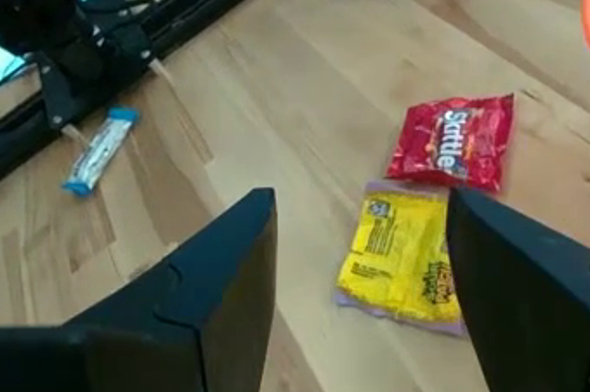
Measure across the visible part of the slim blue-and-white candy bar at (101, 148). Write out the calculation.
Actual span ≈ 9.2 cm
Endpoints: (73, 193), (127, 108)
Span in the image = √((127 − 73)² + (193 − 108)²) = 101 px
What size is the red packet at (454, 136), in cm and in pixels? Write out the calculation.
Actual span ≈ 6.8 cm
Endpoints: (401, 130), (506, 143)
Span in the image = √((506 − 401)² + (143 − 130)²) = 106 px
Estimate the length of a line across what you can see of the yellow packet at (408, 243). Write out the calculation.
Actual span ≈ 7.7 cm
Endpoints: (398, 318), (417, 188)
Span in the image = √((417 − 398)² + (318 − 188)²) = 131 px
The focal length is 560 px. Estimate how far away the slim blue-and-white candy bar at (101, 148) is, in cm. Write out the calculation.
Depth = focal length × actual span ÷ span in the image = 560 × 9.2 ÷ 101 = 51.0 cm
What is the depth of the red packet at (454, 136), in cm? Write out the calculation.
Depth = focal length × actual span ÷ span in the image = 560 × 6.8 ÷ 106 = 35.9 cm
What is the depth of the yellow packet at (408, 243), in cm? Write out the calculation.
Depth = focal length × actual span ÷ span in the image = 560 × 7.7 ÷ 131 = 32.9 cm
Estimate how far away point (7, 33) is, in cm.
49.9
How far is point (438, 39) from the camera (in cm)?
43.6
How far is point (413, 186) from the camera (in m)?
0.359
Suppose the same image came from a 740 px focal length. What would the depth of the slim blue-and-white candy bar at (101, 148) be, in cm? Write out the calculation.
Depth = focal length × actual span ÷ span in the image = 740 × 9.2 ÷ 101 = 67.4 cm
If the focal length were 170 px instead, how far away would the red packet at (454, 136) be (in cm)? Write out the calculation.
Depth = focal length × actual span ÷ span in the image = 170 × 6.8 ÷ 106 = 10.9 cm
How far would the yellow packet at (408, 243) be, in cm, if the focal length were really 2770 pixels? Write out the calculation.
Depth = focal length × actual span ÷ span in the image = 2770 × 7.7 ÷ 131 = 162.8 cm
